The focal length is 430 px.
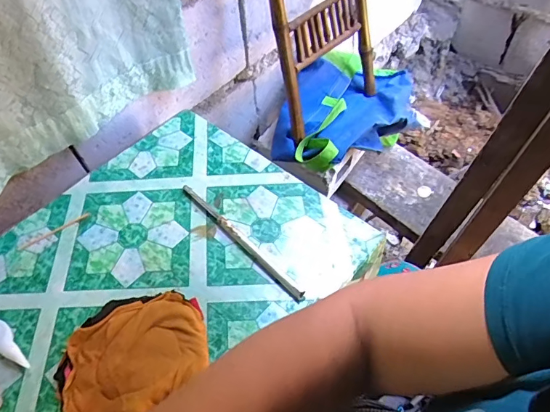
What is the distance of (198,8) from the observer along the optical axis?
0.754 meters

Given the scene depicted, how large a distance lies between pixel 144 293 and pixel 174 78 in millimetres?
400

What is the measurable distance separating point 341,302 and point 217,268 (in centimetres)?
24.3

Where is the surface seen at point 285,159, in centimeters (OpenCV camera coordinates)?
(2.3, -9.9, 91.2)

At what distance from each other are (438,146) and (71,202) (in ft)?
3.441

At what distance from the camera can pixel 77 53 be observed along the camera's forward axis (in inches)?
24.17

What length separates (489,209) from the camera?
65.8 centimetres

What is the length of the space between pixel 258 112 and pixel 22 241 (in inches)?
23.82

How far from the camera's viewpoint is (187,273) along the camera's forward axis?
0.543 metres

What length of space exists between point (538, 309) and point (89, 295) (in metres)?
0.476

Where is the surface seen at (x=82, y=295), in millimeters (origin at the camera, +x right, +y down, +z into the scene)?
(-236, 110, 530)

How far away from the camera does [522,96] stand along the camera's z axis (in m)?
0.545

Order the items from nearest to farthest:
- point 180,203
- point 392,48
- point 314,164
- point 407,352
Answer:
point 407,352
point 180,203
point 314,164
point 392,48

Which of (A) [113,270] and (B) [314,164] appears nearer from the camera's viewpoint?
(A) [113,270]

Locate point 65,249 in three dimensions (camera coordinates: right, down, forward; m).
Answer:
(-0.278, 0.057, 0.573)

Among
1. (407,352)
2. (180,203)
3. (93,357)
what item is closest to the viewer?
(407,352)

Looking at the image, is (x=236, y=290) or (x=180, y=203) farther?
(x=180, y=203)

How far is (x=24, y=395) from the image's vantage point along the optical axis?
46.3 cm

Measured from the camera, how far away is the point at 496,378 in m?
0.265

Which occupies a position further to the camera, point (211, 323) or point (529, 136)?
point (529, 136)

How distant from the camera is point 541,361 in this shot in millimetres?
235

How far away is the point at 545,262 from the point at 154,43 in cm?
63.9

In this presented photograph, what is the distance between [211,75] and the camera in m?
0.861
